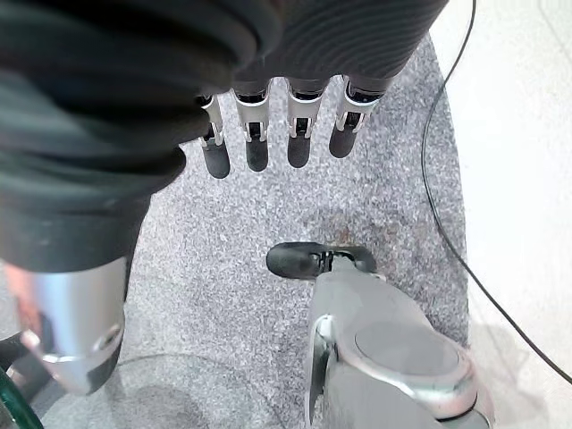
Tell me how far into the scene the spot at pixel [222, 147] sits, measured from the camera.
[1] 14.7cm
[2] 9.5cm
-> 1
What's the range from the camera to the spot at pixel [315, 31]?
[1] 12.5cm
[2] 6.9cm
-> 2
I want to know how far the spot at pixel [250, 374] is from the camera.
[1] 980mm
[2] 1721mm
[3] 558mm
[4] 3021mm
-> 3
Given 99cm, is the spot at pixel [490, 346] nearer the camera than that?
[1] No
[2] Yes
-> 2
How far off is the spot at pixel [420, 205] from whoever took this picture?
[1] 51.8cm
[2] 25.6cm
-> 1
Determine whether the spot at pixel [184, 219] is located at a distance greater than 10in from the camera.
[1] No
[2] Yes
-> 2
